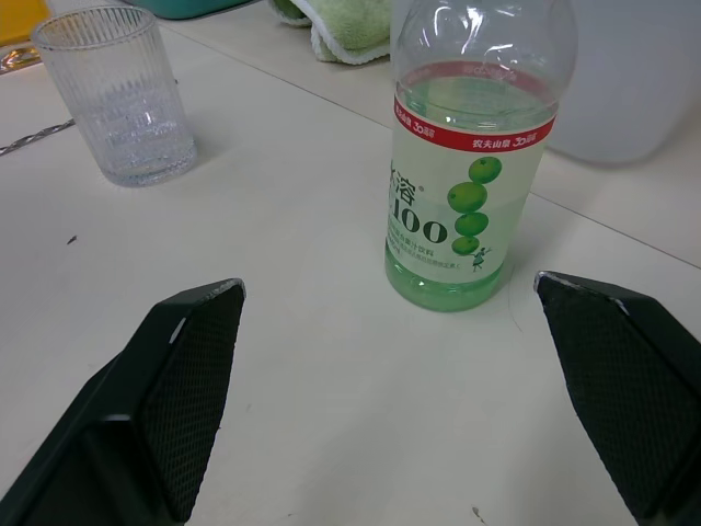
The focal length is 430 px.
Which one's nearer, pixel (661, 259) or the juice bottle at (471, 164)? juice bottle at (471, 164)
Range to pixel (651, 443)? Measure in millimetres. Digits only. 66
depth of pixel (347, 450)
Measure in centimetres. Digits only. 17.2
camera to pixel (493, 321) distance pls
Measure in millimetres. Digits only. 216
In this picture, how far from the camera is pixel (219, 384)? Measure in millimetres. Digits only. 84
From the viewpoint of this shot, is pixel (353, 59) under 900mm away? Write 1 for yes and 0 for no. 1
